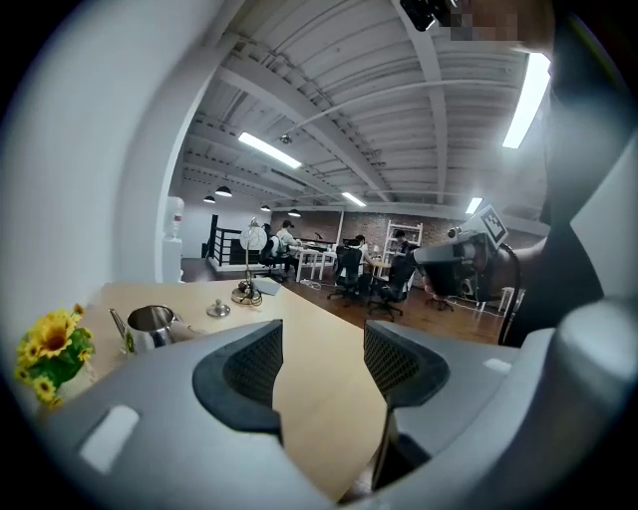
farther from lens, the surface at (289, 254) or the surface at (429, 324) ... surface at (289, 254)
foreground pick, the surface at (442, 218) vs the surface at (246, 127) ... surface at (246, 127)
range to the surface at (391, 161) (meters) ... 2.8
